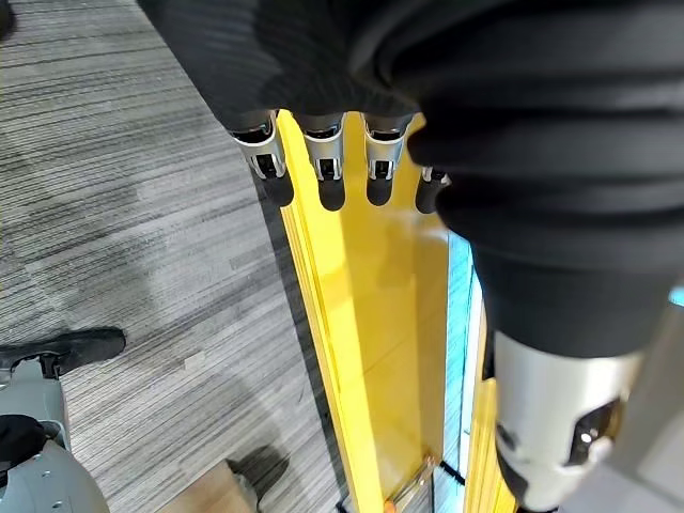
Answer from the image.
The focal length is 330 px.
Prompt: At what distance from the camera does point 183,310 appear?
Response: About 68.0cm.

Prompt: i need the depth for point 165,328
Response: About 66.6cm.

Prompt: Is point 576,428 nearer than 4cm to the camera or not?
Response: No.

